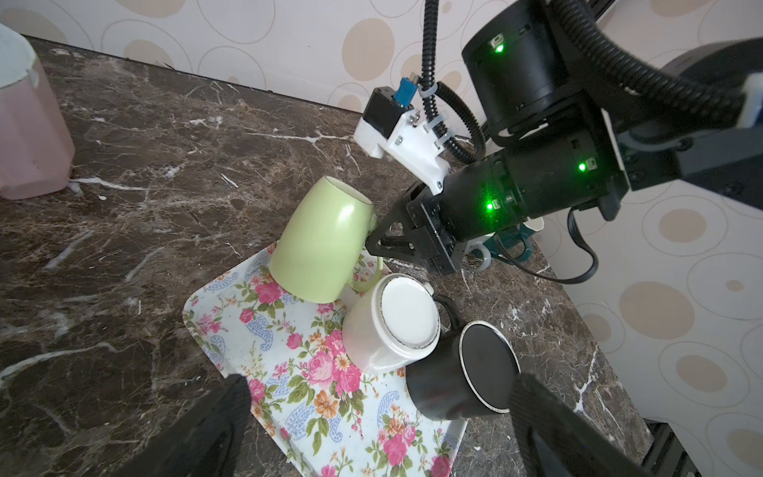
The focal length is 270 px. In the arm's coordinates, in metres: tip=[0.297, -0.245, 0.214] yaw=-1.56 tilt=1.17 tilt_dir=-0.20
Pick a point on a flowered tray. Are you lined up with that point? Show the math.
Flowered tray: pixel (340, 418)
Going straight down, the gripper lands at: (274, 431)
Offset right in the picture: about 0.062 m
Offset up in the picture: about 0.011 m
Picture right, in the arm's axes = (cos(yaw), sin(yaw)) = (cos(-1.56), sin(-1.56)) = (0.011, -1.000)
Picture up, in the arm's axes = (-sin(yaw), cos(yaw)) = (1.000, 0.011)
Move = offset right * picture right + offset up * picture up = 0.062 * (0.011, -1.000) + 0.011 * (1.000, 0.011) = (0.012, -0.062) m
Target = tip + move = (0.297, -0.245) + (0.012, -0.062) = (0.309, -0.307) m
Length of the move = sqrt(0.012^2 + (-0.062)^2) = 0.063 m
Lined up (within 0.02 m)? 0.063 >= 0.02, so no
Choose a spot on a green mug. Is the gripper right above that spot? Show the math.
Green mug: pixel (319, 247)
Going straight down, the gripper lands at: (274, 431)
Offset right in the picture: about -0.003 m
Offset up in the picture: about 0.130 m
Picture right, in the arm's axes = (cos(yaw), sin(yaw)) = (cos(-1.56), sin(-1.56)) = (0.011, -1.000)
Picture up, in the arm's axes = (-sin(yaw), cos(yaw)) = (1.000, 0.011)
Move = offset right * picture right + offset up * picture up = -0.003 * (0.011, -1.000) + 0.130 * (1.000, 0.011) = (0.130, 0.004) m
Target = tip + move = (0.297, -0.245) + (0.130, 0.004) = (0.427, -0.241) m
Length of the move = sqrt(0.130^2 + 0.004^2) = 0.130 m
Lined up (within 0.02 m)? 0.130 >= 0.02, so no
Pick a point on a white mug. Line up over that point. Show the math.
White mug: pixel (390, 328)
Going straight down, the gripper lands at: (274, 431)
Offset right in the picture: about 0.074 m
Offset up in the picture: about 0.071 m
Picture right, in the arm's axes = (cos(yaw), sin(yaw)) = (cos(-1.56), sin(-1.56)) = (0.011, -1.000)
Picture up, in the arm's axes = (-sin(yaw), cos(yaw)) = (1.000, 0.011)
Move = offset right * picture right + offset up * picture up = 0.074 * (0.011, -1.000) + 0.071 * (1.000, 0.011) = (0.072, -0.073) m
Target = tip + move = (0.297, -0.245) + (0.072, -0.073) = (0.369, -0.318) m
Length of the move = sqrt(0.072^2 + (-0.073)^2) = 0.103 m
Lined up before the move (within 0.02 m)? 0.103 >= 0.02, so no
